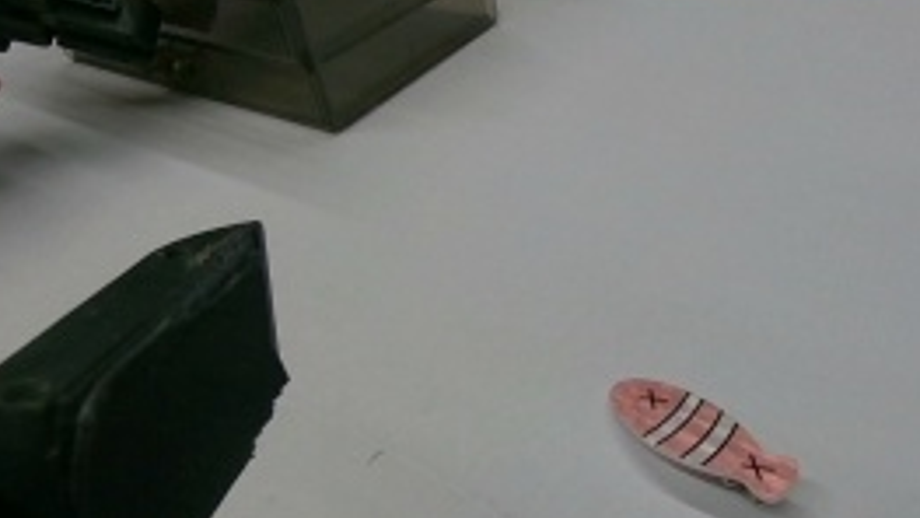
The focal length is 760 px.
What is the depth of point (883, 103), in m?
0.319
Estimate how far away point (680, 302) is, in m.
0.238
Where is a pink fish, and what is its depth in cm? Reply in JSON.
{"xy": [704, 435], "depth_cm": 19.1}
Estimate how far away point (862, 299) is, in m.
0.230
